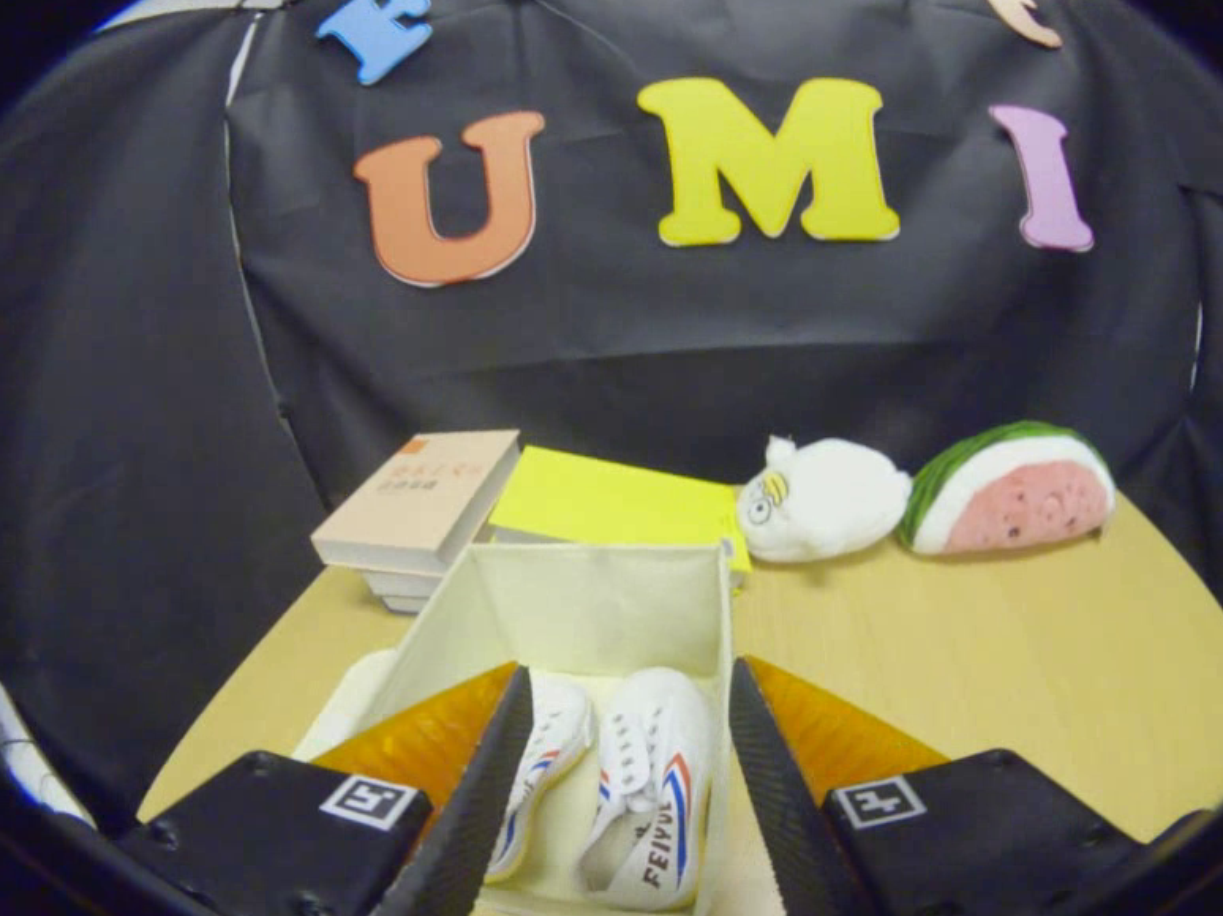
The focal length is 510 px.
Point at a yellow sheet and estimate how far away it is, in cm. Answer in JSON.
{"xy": [615, 499], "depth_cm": 54.3}
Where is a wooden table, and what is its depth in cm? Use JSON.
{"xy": [1002, 686], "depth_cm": 31.4}
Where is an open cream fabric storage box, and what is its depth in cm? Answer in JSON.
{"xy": [575, 599], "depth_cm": 35.3}
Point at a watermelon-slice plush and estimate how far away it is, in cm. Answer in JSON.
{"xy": [1010, 487], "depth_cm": 43.6}
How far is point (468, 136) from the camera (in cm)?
56.7
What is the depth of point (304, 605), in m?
0.516
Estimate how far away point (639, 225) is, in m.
0.634
